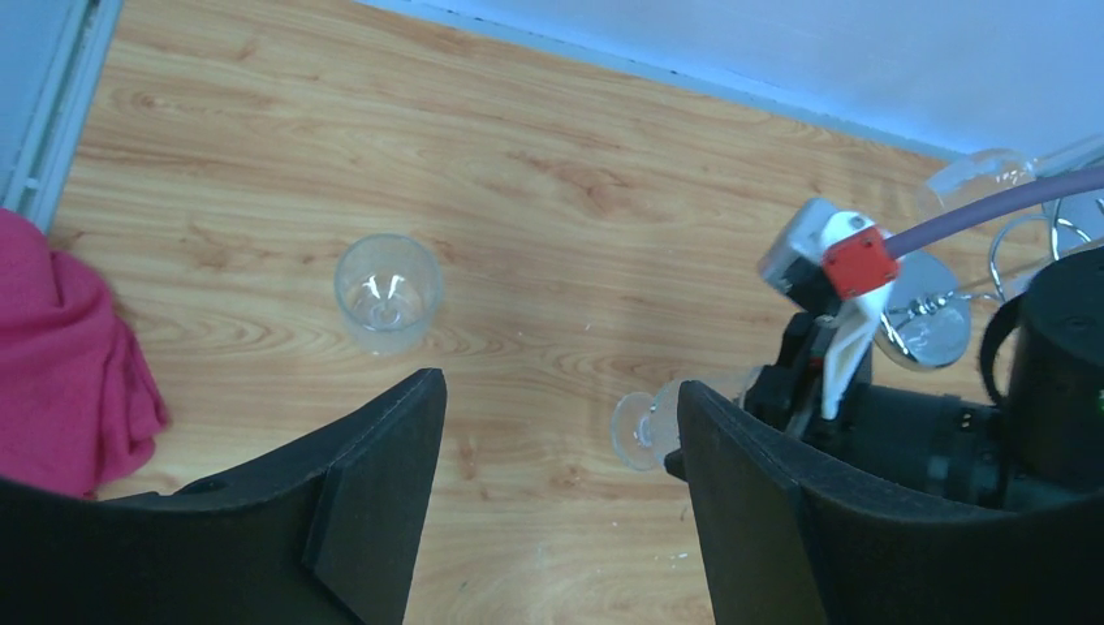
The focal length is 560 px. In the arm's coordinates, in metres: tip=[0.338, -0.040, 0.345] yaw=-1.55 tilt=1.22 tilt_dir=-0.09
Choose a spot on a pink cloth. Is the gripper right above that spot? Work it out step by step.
Pink cloth: at (82, 406)
Spot straight below the gripper: (439, 469)
Error right in the image ≈ -0.234 m
Error up in the image ≈ 0.027 m
Image right, in the arm's axes = (cos(yaw), sin(yaw)) = (cos(-1.55), sin(-1.55)) = (0.021, -1.000)
Image up, in the arm's axes = (-sin(yaw), cos(yaw)) = (1.000, 0.021)
Move = error right × image right + error up × image up = -0.234 × (0.021, -1.000) + 0.027 × (1.000, 0.021) = (0.022, 0.235) m
Target = tip + move = (0.338, -0.040) + (0.022, 0.235) = (0.360, 0.195) m
Distance to move = √(0.022² + 0.235²) = 0.236 m
Lined up (within 0.02 m)? 0.236 ≥ 0.02, so no
